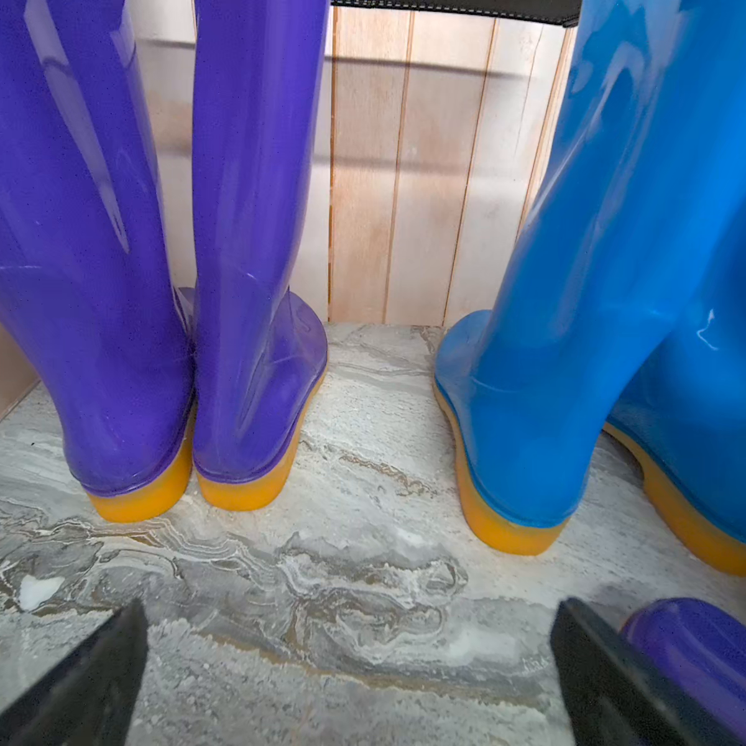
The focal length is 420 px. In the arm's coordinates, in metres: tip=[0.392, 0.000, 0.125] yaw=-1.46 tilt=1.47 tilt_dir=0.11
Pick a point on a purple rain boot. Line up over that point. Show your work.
Purple rain boot: at (258, 50)
Where the gripper would land: below the picture
Gap right in the picture: about -0.031 m
Gap up in the picture: about 0.104 m
Picture right, in the arm's axes = (cos(yaw), sin(yaw)) = (cos(-1.46), sin(-1.46)) = (0.111, -0.994)
Picture up, in the arm's axes = (-sin(yaw), cos(yaw)) = (0.994, 0.111)
Move = gap right * picture right + gap up * picture up = -0.031 * (0.111, -0.994) + 0.104 * (0.994, 0.111) = (0.100, 0.042) m
New position = tip + move = (0.392, 0.000) + (0.100, 0.042) = (0.492, 0.042) m
Distance to move = sqrt(0.100^2 + 0.042^2) = 0.108 m
Lined up to begin with (within 0.02 m)? 0.108 >= 0.02, so no
